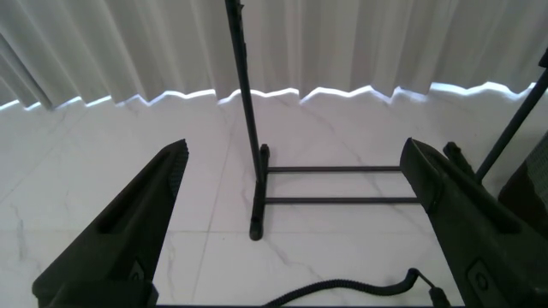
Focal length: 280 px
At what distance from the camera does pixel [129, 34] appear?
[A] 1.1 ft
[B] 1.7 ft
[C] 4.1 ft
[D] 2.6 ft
C
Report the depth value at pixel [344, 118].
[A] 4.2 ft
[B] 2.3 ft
A
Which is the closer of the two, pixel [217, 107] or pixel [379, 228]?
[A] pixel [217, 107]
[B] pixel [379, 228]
B
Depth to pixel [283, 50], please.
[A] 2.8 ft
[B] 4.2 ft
B
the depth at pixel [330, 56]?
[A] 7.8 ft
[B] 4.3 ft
B
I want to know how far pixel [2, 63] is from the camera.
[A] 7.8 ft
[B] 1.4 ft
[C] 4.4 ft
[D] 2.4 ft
C
